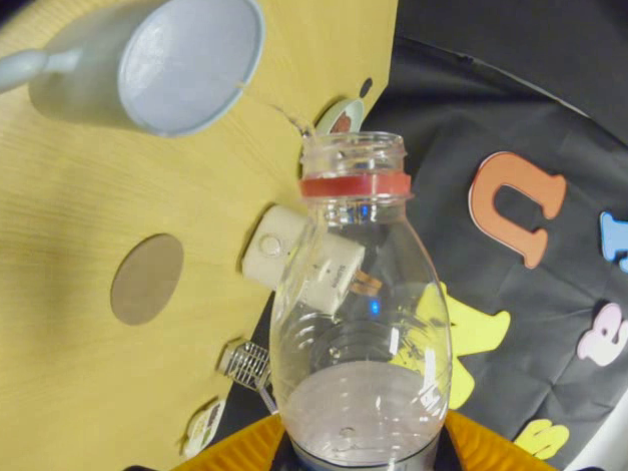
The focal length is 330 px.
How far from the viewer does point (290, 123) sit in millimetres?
527

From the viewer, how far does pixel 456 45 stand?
0.806m

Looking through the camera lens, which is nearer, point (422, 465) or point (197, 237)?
point (422, 465)

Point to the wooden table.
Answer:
(15,243)

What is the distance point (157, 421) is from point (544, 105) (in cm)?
142.2

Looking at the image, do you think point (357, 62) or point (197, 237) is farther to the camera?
point (357, 62)

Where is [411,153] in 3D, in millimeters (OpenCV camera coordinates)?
(256, -265, 854)

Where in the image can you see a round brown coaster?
(146, 279)

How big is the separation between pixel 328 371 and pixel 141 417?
52.2 cm

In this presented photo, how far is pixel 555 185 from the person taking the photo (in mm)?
833

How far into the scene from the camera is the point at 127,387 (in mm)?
365

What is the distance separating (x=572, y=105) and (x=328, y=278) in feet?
3.977

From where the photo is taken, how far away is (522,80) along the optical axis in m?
0.807

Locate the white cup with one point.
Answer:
(155,62)

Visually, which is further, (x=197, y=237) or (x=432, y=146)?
(x=432, y=146)

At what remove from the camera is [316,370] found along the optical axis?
0.088 m

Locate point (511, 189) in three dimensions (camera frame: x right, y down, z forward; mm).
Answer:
(569, -177, 841)

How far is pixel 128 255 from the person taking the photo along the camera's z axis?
317 millimetres

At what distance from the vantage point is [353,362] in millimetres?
85

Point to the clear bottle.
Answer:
[361,333]

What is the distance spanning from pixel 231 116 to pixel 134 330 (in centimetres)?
32.5
